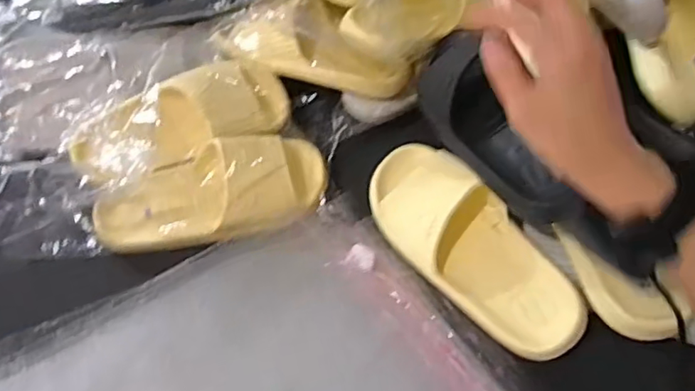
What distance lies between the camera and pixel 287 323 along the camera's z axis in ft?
1.690

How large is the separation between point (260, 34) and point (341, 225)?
25.1 cm

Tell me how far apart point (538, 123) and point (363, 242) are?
26.0 centimetres

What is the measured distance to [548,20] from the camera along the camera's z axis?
33.5cm

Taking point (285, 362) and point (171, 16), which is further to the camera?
point (171, 16)

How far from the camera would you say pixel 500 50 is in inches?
14.31

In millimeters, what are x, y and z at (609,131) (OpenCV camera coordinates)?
(153, -38, 332)

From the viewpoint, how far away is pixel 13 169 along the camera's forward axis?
468 millimetres

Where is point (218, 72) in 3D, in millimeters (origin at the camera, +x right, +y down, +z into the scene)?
(-141, -135, 620)

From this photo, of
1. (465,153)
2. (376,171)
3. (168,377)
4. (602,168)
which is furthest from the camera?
(376,171)

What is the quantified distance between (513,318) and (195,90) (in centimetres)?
39.6

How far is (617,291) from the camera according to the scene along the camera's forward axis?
47.6cm

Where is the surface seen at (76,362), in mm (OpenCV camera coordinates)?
(-229, 141, 478)

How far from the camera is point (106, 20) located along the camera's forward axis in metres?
0.660

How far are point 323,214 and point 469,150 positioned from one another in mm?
168

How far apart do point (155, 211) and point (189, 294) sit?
0.389 feet

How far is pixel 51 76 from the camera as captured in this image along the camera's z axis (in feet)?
2.064

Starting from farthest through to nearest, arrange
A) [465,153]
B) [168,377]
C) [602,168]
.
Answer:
[465,153] → [168,377] → [602,168]

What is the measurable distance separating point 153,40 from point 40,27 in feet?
0.611

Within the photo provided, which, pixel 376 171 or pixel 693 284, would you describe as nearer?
pixel 693 284

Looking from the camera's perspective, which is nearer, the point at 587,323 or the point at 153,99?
the point at 587,323

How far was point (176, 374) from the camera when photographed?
1.588 ft

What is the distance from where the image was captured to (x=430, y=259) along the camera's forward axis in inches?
21.31
